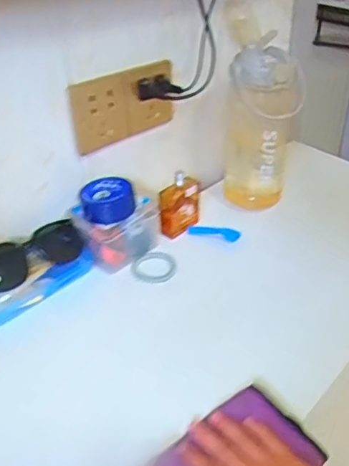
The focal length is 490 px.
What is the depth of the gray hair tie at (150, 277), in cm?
69.0
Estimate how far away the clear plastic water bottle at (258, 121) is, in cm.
78.3
